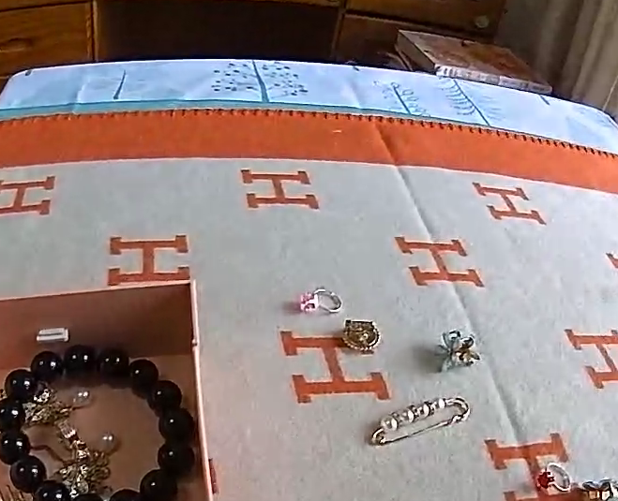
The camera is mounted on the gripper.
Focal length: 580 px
Question: Which would the camera see as farther away: the spot at <357, 39> or the spot at <552, 454>?
Answer: Farther: the spot at <357, 39>

Question: I wonder if the spot at <390, 355> is further away from the camera than the spot at <506, 3>. (yes/no)
Answer: No

Question: Distance of the spot at <290, 491> from the lens?
Answer: I'd say 22.5 cm.

Question: Depth reading at the spot at <454, 324>?
Answer: That's 31.4 cm.

Question: What is the direct line distance between the spot at <290, 491> and the spot at <552, 454>?
Answer: Estimated: 13.4 cm.

Question: how far apart the spot at <357, 39> and the spot at <390, 355>
Answer: Close to 101.1 cm.

